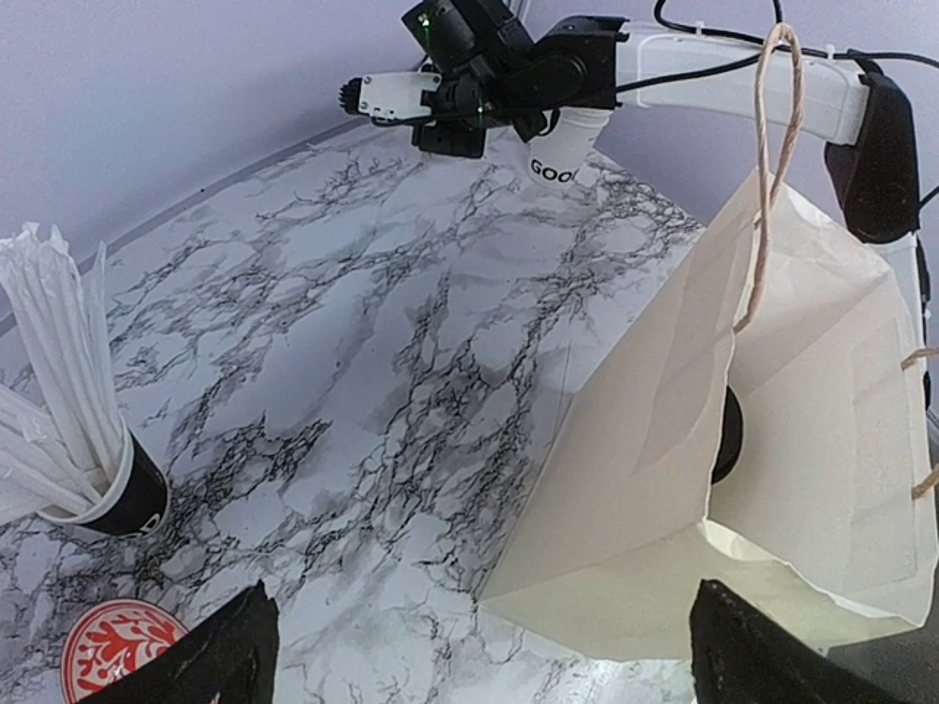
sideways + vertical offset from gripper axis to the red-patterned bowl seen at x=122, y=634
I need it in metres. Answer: left 0.247 metres, down 0.186 metres
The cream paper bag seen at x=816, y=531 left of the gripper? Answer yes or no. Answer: no
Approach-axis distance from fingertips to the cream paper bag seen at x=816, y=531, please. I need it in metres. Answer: 0.085 metres
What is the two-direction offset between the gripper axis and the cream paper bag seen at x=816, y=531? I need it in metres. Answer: right 0.170 metres, down 0.075 metres
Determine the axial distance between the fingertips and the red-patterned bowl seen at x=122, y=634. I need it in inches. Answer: 3.2 inches
